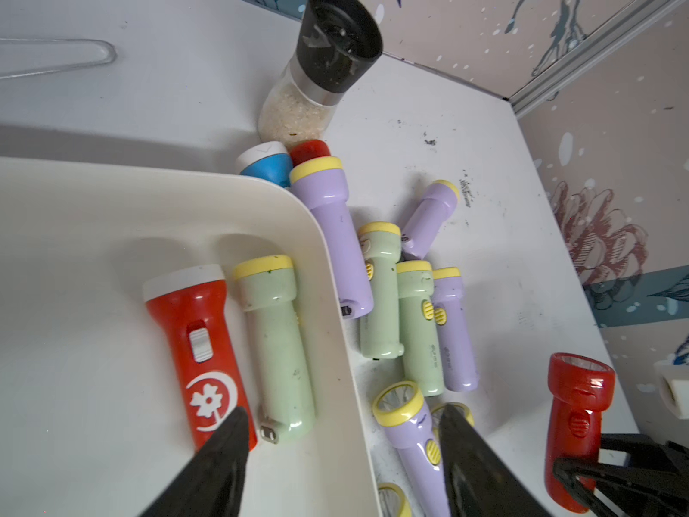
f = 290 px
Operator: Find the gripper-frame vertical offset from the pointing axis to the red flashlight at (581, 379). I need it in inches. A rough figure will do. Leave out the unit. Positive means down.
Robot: 4
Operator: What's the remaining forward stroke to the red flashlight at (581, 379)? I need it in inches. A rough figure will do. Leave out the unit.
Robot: 4
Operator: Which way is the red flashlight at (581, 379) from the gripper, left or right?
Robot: right
